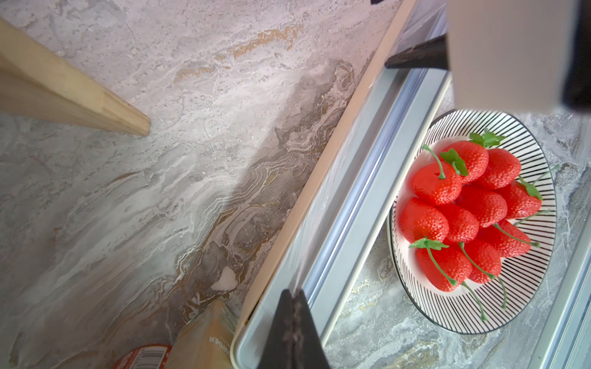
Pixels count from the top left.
**Question:** If you stretched a string from the surface at (x=274, y=103) straight to the surface at (x=151, y=43), how long would it be? A rough figure will do.
**Answer:** 0.11 meters.

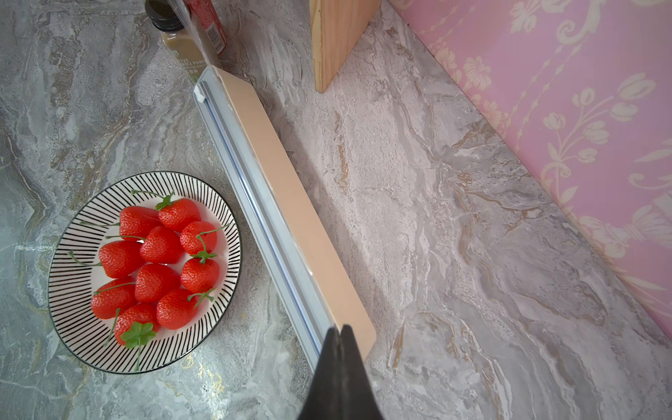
**Question:** If you stretched a string from the surface at (x=586, y=300) straight to the surface at (x=58, y=67), how long would it be? A rough figure will do.
**Answer:** 0.82 meters.

